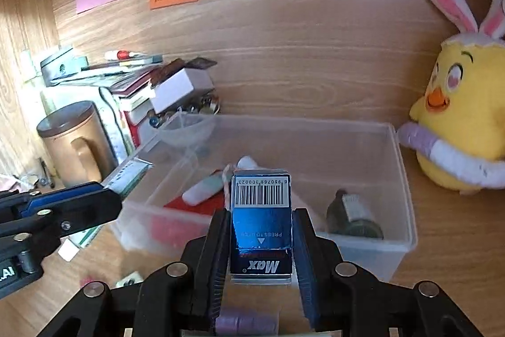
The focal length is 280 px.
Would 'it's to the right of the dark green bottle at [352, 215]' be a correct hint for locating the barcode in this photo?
no

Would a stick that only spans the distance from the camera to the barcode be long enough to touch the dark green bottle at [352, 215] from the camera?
no

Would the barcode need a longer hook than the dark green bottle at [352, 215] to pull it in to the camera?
no

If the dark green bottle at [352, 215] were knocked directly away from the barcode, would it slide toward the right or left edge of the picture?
right

